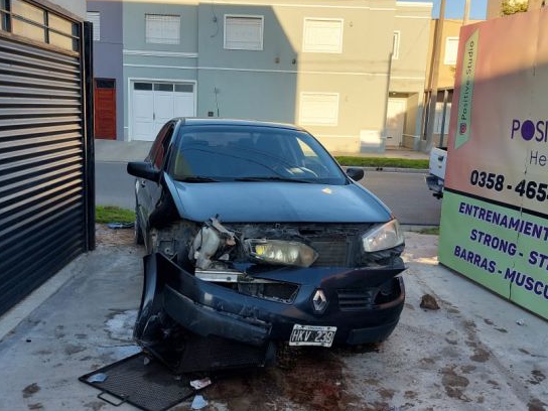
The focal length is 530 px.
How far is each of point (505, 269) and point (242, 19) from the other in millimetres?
18480

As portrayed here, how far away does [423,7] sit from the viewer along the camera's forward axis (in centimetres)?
2461

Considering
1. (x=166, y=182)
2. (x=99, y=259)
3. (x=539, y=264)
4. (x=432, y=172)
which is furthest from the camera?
(x=432, y=172)

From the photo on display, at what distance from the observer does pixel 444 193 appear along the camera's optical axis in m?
6.47

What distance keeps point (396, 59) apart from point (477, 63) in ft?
66.1

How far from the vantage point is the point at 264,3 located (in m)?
21.4

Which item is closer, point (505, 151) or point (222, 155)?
point (222, 155)

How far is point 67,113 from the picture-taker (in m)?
5.74

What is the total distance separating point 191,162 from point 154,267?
1.10 meters

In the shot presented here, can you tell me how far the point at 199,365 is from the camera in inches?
134

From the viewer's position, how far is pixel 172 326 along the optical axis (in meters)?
3.68

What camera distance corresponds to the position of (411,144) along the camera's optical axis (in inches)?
1044

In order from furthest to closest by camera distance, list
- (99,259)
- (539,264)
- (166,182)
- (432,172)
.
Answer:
(432,172) → (99,259) → (539,264) → (166,182)

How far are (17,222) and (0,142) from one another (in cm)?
73

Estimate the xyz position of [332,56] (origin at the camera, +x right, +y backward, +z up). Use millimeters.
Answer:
(2420, -22046, 6129)

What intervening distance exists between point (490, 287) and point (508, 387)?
6.94 ft

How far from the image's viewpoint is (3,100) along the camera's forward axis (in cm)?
429

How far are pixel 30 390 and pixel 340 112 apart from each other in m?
20.5

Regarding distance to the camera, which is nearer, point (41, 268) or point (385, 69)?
point (41, 268)

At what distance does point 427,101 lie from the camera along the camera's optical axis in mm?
24661

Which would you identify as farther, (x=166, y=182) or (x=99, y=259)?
(x=99, y=259)

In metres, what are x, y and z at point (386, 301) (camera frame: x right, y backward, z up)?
(0.75, -3.63, -0.65)

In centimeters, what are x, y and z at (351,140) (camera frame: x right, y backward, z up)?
(327, -2280, 277)
